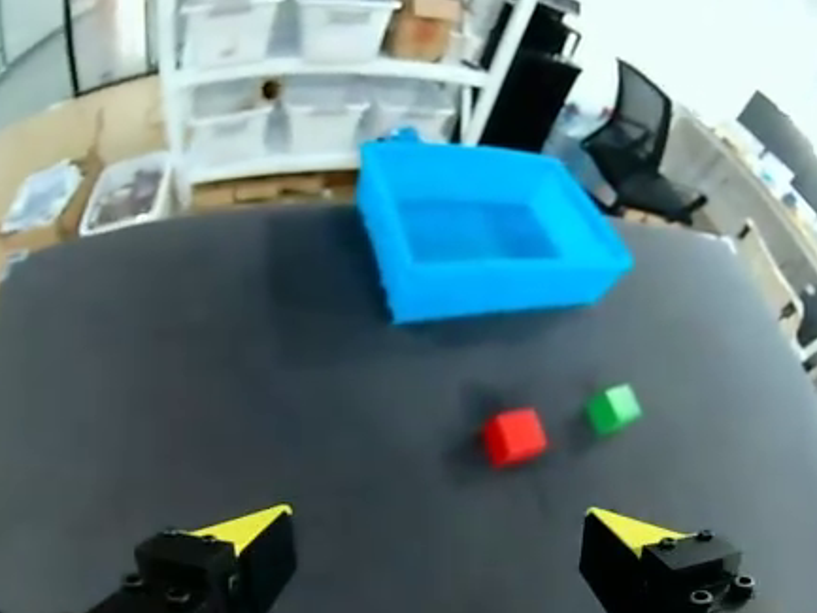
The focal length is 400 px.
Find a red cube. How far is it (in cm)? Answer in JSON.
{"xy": [514, 436], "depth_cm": 26.5}
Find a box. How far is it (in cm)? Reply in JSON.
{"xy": [482, 246], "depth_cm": 39.0}
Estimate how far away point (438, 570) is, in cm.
23.3
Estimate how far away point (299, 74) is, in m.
1.081
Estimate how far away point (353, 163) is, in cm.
133.8
